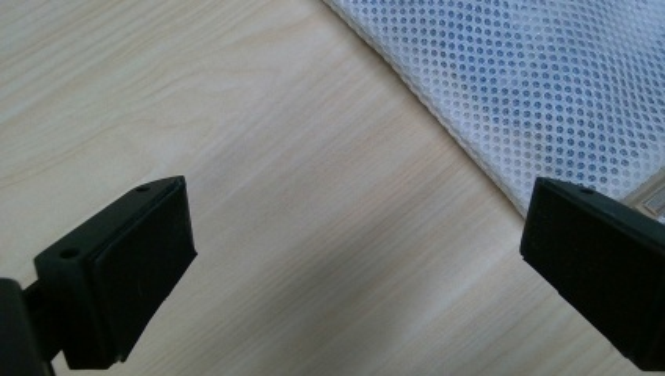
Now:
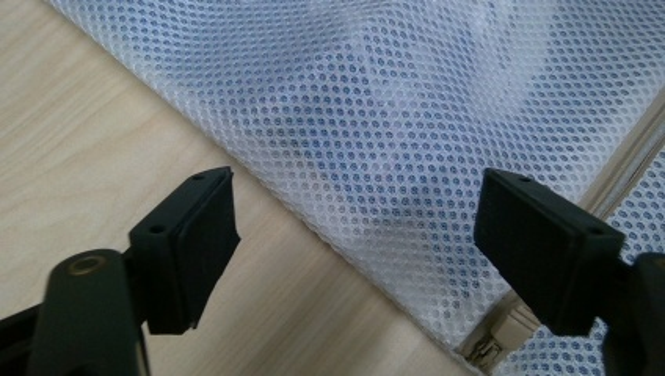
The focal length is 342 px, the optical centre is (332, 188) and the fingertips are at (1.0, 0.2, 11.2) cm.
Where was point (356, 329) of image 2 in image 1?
[469, 217]
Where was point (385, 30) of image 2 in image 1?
out of view
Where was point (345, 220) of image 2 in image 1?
[475, 118]
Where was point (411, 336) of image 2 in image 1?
[517, 231]
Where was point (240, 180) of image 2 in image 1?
[381, 77]
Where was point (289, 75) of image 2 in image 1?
out of view
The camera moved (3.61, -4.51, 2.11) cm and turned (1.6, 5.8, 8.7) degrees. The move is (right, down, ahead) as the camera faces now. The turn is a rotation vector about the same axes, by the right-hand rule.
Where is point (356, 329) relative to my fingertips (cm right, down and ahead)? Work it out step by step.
Same point in image 1: (469, 217)
Lens distortion: small
Without the rotation = (469, 217) rotated by (-1.6, -5.8, -8.7) degrees = (434, 208)
Parallax in y = 208 - 329 = -121 px
Pixels from centre = 208 - 188 = 20 px
Depth = (focal length × move down - pixels from centre × move ahead) / parallax = (342 × (-4.51) - 20 × 2.11) / (-121) = (-1542.42 - 42.2) / (-121) = -1584.62 / (-121) = 13.1 cm
Right of the camera = (x - centre x) × depth / focal length = (356 - 332) × 13.1 / 342 = 0.9 cm
Down from the camera = (y - centre y) × depth / focal length = (329 - 188) × 13.1 / 342 = 5.4 cm
Offset = (right, down, depth) - fingertips = (0.9, 5.4, 13.1) - (1.0, 0.2, 11.2) = (-0.1, 5.2, 1.9) cm
Between the fingers? no
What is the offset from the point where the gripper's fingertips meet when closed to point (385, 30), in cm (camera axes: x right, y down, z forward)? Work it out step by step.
Same point in image 1: out of view, so can't triangulate
Depth ≈ 14.6 cm
Right of the camera = (x - centre x) × depth / focal length = (385 - 332) × 14.6 / 342 = 2.3 cm
Down from the camera = (y - centre y) × depth / focal length = (30 - 188) × 14.6 / 342 = -6.7 cm
Offset = (right, down, depth) - fingertips = (2.3, -6.7, 14.6) - (1.0, 0.2, 11.2) = (1.3, -6.9, 3.4) cm
Between the fingers? no
